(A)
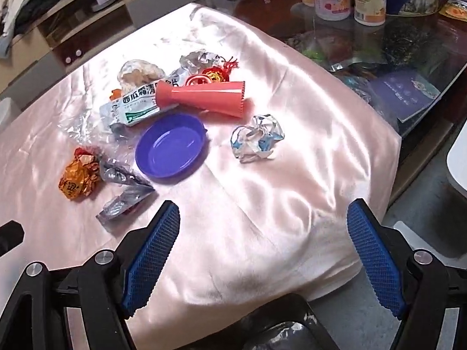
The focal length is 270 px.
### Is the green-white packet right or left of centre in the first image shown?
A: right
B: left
B

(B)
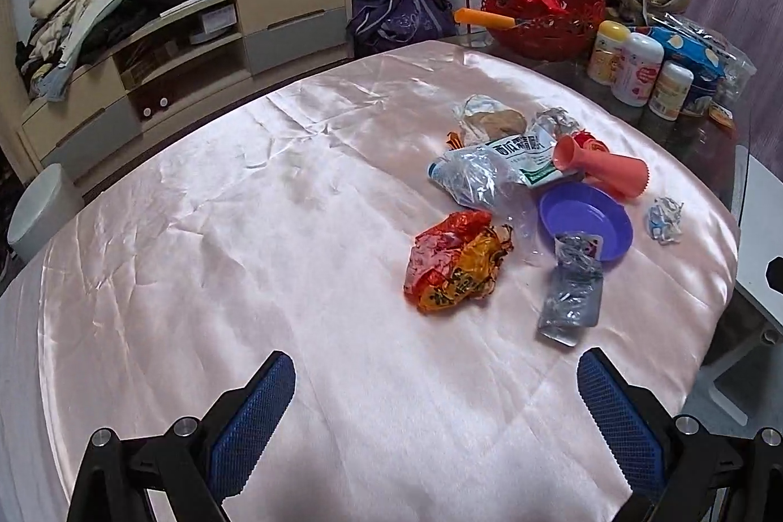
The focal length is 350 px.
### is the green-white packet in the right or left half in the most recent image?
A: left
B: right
B

